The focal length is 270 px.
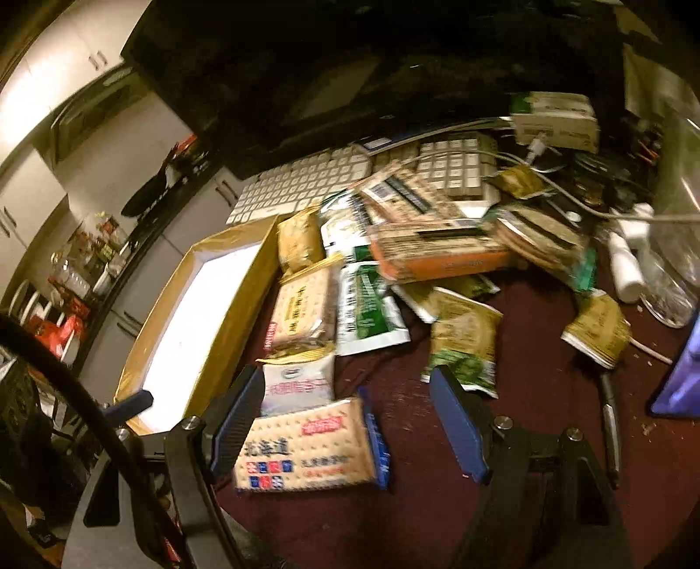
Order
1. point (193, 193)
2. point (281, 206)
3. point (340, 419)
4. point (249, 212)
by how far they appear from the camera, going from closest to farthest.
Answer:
point (340, 419) → point (281, 206) → point (249, 212) → point (193, 193)

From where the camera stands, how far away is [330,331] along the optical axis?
0.209m

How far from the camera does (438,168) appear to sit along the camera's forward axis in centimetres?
26.1

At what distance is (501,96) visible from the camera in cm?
22.1

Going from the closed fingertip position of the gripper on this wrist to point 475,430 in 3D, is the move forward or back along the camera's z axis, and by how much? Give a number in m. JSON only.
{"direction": "back", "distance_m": 0.061}

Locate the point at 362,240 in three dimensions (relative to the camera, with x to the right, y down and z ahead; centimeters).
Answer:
(1.4, -5.2, 24.3)

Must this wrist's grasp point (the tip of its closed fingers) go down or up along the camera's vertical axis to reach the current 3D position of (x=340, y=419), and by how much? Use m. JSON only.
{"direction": "down", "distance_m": 0.037}

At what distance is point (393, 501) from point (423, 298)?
0.135 m

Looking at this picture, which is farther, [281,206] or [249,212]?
[249,212]

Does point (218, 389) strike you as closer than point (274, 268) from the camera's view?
Yes

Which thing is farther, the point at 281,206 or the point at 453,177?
the point at 281,206

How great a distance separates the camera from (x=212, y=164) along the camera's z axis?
104.7 centimetres

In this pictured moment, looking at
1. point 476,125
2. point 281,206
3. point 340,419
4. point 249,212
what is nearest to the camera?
point 340,419

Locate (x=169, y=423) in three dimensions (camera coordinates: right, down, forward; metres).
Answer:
(-0.211, 0.149, 0.244)

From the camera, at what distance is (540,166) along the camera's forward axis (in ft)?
0.673

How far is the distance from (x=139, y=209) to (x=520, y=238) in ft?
4.588

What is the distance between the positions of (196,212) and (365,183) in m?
1.051

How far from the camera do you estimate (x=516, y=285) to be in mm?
174

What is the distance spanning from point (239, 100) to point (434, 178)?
0.337 metres

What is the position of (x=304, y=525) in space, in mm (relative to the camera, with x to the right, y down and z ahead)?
(-29, 155, 134)

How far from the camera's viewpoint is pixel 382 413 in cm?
16.7

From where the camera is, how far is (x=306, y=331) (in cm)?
20.9

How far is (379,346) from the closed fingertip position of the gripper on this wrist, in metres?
0.064

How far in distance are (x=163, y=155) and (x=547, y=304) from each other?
6.038 ft

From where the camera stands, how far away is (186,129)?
125.4 cm

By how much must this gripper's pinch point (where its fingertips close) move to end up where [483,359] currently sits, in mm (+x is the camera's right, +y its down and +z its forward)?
(77, -2, 9)

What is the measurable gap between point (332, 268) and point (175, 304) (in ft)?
1.045
